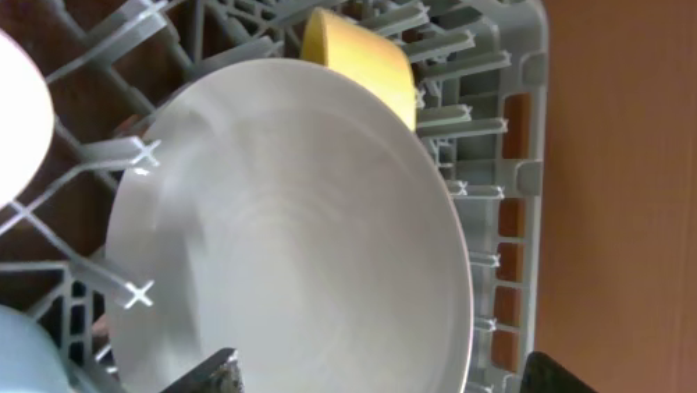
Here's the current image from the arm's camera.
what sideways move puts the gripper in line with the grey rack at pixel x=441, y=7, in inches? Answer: right: 2.1 inches
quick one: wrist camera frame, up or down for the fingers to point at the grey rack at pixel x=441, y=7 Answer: up
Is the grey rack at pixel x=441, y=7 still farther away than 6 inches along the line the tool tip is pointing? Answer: yes
